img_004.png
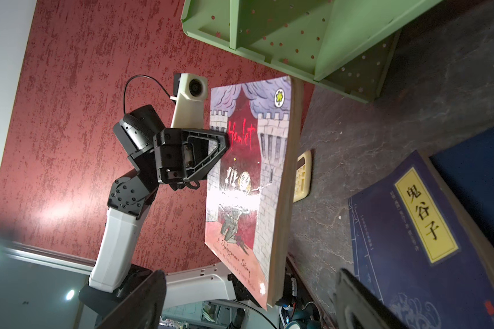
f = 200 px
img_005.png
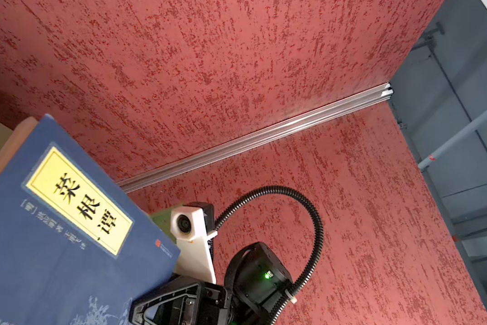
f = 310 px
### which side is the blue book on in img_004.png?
right

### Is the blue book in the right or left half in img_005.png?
left

